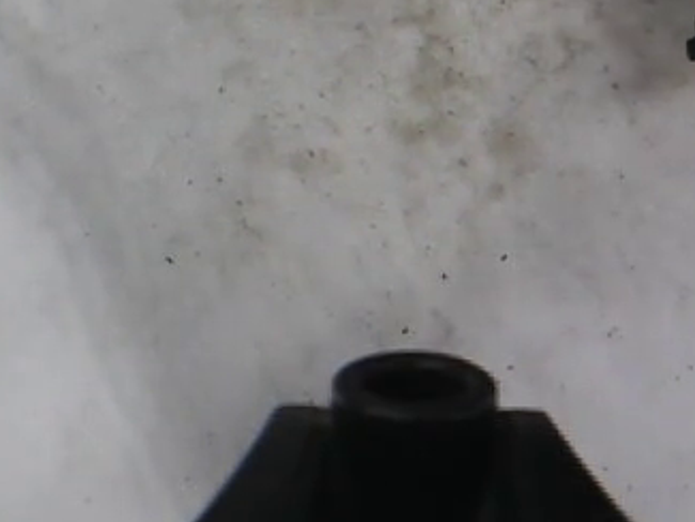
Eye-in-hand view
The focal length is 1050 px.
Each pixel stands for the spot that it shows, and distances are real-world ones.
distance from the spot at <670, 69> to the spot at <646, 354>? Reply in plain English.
distance from the spot at <670, 69> to the spot at <646, 354> is roughly 85 millimeters

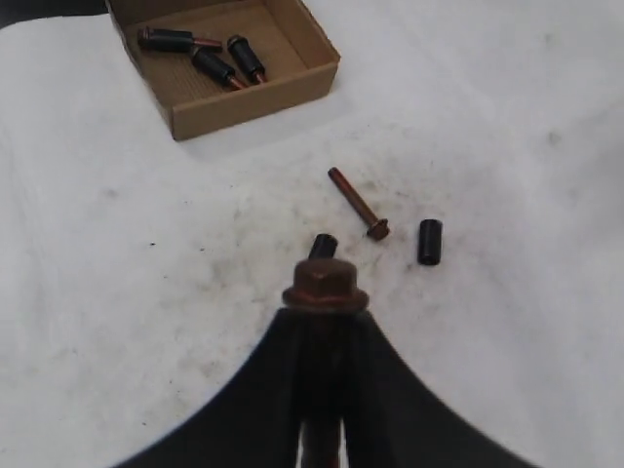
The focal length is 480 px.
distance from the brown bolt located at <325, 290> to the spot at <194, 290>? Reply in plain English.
distance from the brown bolt located at <325, 290> to the spot at <194, 290> is roughly 253 millimeters

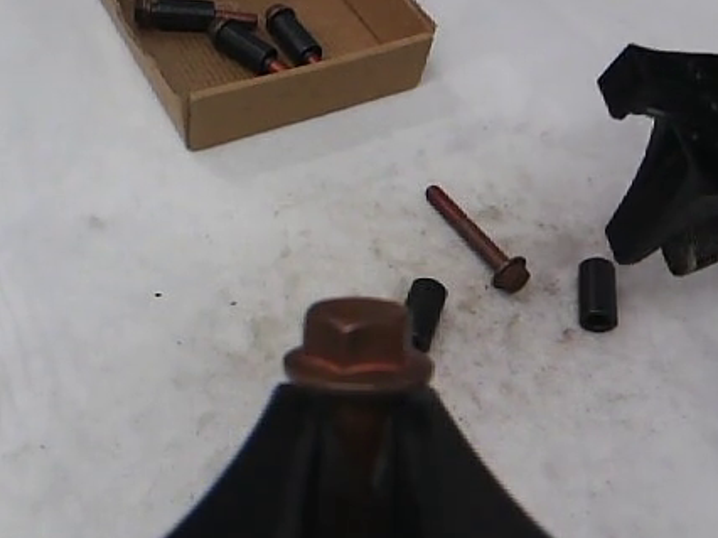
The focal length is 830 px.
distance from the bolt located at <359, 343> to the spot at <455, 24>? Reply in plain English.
distance from the bolt located at <359, 343> to the spot at <455, 24> is roughly 478 millimeters

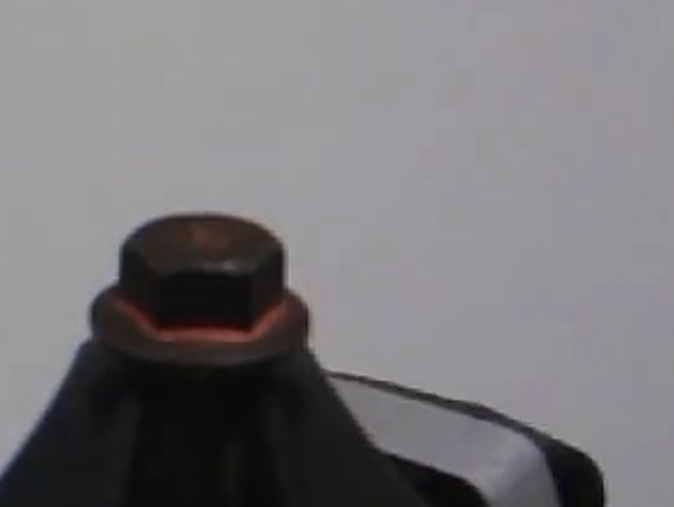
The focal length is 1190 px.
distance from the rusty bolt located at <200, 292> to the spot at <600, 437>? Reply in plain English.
distance from the rusty bolt located at <200, 292> to the spot at <600, 437> is roughly 556 millimeters

